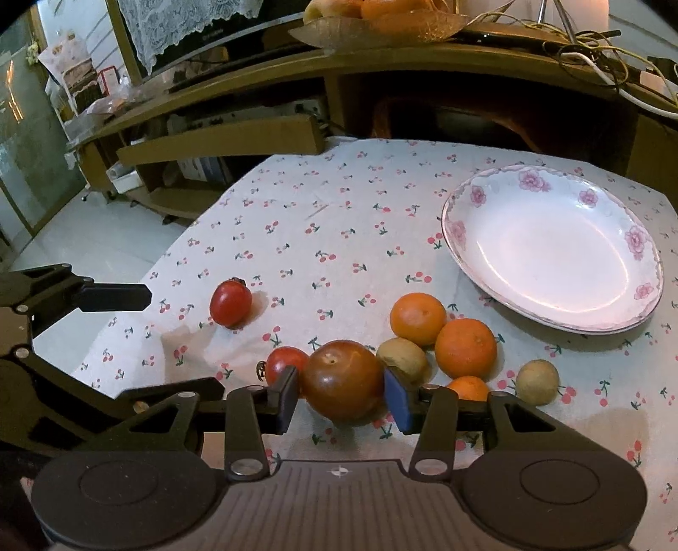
Estimate the distance from the camera to point x=538, y=224.
Answer: 22.1 centimetres
Estimate the distance from the camera to point x=503, y=226.
Answer: 22.7 centimetres
Estimate the distance from the camera to point x=152, y=165.
Answer: 75.4 centimetres
Estimate the distance from the camera to point x=429, y=371.
Answer: 17.5 centimetres
